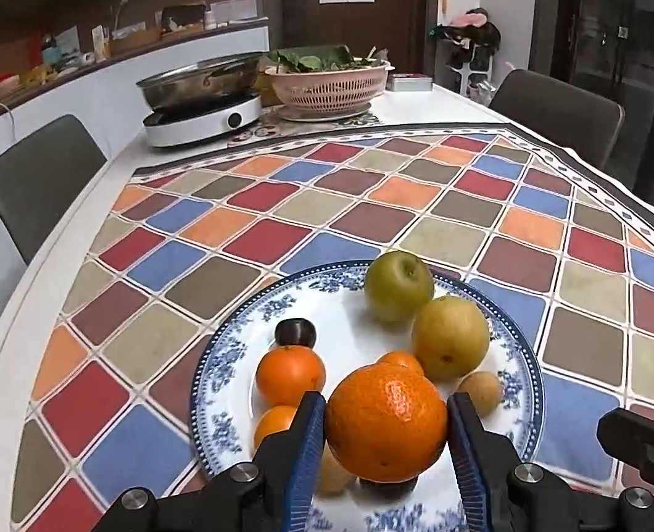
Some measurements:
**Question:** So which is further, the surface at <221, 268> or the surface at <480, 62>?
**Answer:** surface at <480, 62>

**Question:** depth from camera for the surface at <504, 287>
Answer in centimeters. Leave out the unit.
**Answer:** 28.5

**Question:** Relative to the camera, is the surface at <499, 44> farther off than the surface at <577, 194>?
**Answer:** yes

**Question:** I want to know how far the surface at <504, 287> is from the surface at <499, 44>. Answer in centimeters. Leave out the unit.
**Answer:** 205.2

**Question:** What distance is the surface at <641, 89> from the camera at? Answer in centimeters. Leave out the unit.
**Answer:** 99.1

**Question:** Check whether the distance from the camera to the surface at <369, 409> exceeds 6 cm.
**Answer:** yes

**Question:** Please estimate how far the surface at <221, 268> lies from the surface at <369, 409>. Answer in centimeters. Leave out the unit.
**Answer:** 26.8

